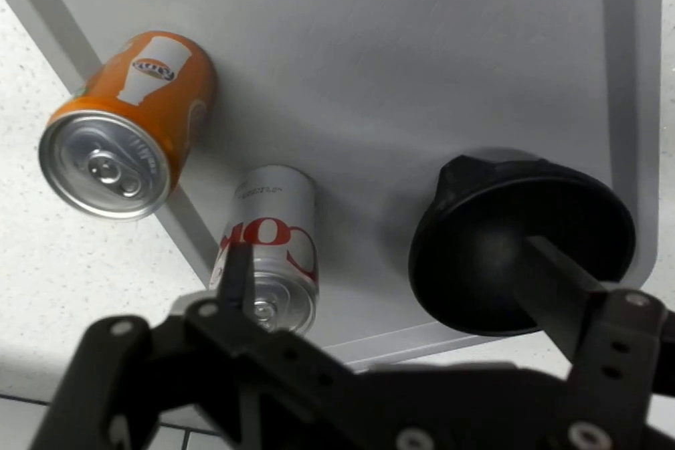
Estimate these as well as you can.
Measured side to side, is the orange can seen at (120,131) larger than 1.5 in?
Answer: yep
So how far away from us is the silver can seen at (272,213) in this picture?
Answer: It's 10.6 in away.
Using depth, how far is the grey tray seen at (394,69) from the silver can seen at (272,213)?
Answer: Just about 4.2 in.
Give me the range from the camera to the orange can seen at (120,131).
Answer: Roughly 7.6 in from the viewpoint.
